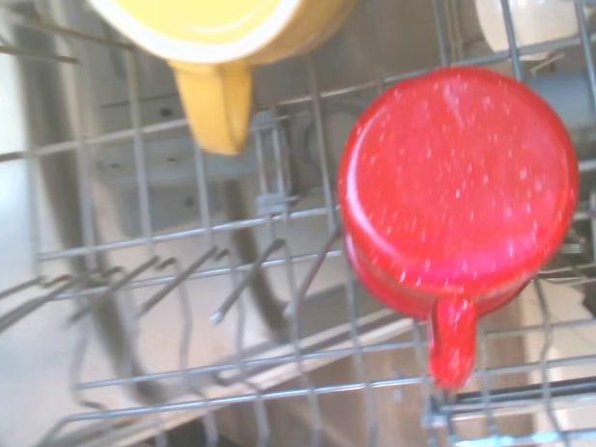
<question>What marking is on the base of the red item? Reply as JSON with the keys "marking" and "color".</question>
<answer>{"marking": "speckles", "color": "white"}</answer>
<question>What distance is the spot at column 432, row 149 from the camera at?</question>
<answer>roughly 0.199 metres</answer>
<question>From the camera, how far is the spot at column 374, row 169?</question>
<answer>roughly 0.202 metres</answer>
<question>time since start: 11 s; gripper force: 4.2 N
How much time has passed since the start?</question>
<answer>11 seconds have passed since the start.</answer>
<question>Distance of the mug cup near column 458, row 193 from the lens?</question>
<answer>roughly 0.194 metres</answer>
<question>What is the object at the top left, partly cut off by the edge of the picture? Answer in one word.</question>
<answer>Mug</answer>
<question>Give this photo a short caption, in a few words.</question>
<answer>Cups in a dishwasher rack</answer>
